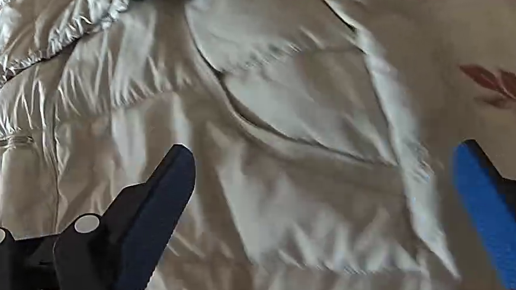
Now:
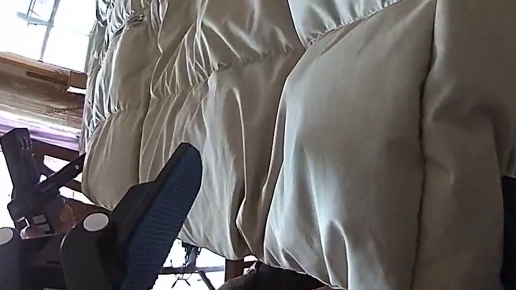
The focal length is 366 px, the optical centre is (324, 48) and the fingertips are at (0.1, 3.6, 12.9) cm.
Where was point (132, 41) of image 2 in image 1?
[23, 170]
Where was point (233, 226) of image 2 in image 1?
out of view
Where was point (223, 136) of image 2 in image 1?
out of view
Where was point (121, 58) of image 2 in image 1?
[12, 187]
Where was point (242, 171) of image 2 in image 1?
out of view
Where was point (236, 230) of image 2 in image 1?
out of view
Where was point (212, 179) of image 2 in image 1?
out of view
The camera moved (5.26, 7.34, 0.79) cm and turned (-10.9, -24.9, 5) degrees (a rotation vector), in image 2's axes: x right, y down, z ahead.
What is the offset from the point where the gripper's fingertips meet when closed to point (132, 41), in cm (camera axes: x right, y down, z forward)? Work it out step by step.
Match in image 1: (23, 170)
Lens distortion: too large to triangulate
Estimated depth: about 30.8 cm
Right of the camera: about -17.9 cm
Down from the camera: about -0.7 cm
Offset = (right, down, depth) - fingertips = (-17.9, -0.7, 30.8) - (0.1, 3.6, 12.9) = (-18.0, -4.3, 17.9) cm
Between the fingers? no
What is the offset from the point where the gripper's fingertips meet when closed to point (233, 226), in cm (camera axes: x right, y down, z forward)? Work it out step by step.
Match in image 1: out of view, so can't triangulate
Estimated depth: about 14.6 cm
Right of the camera: about -4.1 cm
Down from the camera: about 8.0 cm
Offset = (right, down, depth) - fingertips = (-4.1, 8.0, 14.6) - (0.1, 3.6, 12.9) = (-4.2, 4.4, 1.7) cm
Between the fingers? no
